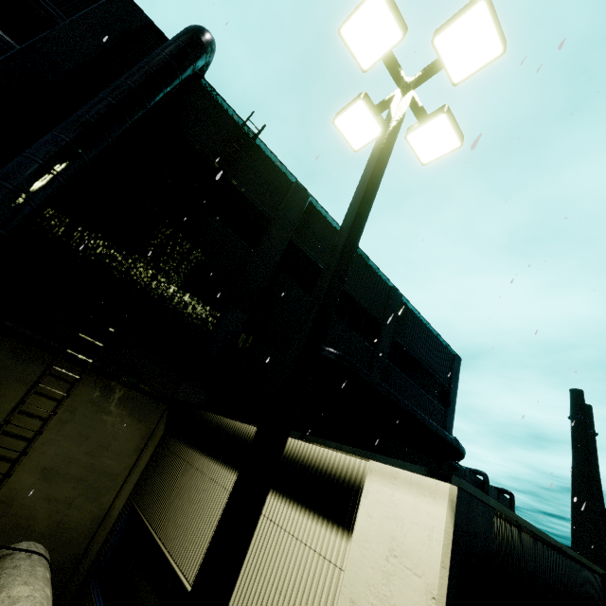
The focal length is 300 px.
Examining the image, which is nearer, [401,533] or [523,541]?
[401,533]

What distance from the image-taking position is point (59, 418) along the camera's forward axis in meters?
7.28

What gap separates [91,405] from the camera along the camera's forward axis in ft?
25.3

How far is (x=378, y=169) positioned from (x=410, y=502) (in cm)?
356

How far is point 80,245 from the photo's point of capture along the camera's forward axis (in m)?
8.05

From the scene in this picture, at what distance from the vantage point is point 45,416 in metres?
7.13

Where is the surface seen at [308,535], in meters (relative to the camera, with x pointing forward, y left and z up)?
(3.75, -0.06, -2.88)

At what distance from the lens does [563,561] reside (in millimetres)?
5230

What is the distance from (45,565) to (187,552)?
2.47 metres

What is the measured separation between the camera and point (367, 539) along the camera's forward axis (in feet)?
9.97

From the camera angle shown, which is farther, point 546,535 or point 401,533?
point 546,535

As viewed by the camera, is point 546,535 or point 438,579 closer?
point 438,579

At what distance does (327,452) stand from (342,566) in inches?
49.0

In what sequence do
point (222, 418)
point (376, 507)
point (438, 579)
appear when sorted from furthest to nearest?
1. point (222, 418)
2. point (376, 507)
3. point (438, 579)

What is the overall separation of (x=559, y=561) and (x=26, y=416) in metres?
10.9

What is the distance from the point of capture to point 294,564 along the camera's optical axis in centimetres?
366

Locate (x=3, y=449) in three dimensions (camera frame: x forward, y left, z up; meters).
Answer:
(6.61, 6.54, -3.19)

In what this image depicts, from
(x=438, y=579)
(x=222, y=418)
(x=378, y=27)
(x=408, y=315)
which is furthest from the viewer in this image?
(x=408, y=315)

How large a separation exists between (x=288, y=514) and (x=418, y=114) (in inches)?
244

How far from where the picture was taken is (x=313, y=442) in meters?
4.18

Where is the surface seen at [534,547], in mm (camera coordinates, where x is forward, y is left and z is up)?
(4438, -3391, -3585)

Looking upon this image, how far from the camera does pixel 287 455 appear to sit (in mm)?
4746

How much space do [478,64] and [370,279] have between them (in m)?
12.4
